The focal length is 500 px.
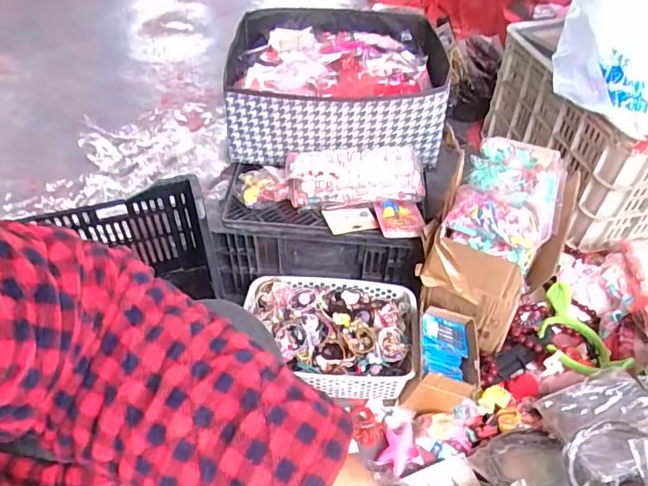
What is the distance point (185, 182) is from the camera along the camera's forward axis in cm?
87.7

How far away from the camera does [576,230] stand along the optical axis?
43.01 inches

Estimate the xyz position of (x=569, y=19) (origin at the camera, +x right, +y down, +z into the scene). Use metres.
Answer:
(0.450, -0.411, 0.918)

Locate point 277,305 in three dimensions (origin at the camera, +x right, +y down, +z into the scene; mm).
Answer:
(-82, 110, 883)

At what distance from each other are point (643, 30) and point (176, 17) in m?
1.773

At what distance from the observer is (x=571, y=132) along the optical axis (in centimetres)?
104.6

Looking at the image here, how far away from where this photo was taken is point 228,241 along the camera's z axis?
0.902 meters

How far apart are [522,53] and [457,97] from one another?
0.278m

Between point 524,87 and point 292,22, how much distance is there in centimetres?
55.8

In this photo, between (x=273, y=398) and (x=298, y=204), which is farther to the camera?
(x=298, y=204)

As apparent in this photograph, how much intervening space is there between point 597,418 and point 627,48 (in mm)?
644

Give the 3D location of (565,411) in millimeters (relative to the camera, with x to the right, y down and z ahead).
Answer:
(370, 258, 763)

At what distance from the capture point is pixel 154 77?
168.9 cm

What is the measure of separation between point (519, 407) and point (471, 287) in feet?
0.736

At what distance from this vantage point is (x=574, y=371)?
85.7 centimetres

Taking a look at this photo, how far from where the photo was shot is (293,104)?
85.3 centimetres

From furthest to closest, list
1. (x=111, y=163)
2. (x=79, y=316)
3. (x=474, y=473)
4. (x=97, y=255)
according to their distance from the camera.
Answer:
1. (x=111, y=163)
2. (x=474, y=473)
3. (x=97, y=255)
4. (x=79, y=316)

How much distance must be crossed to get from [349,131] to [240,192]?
0.748ft

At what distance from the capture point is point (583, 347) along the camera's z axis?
3.015ft

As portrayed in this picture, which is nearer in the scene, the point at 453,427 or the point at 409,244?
the point at 453,427

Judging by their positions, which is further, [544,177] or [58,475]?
[544,177]

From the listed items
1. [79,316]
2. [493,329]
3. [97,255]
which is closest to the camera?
[79,316]

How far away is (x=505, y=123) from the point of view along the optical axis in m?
1.298
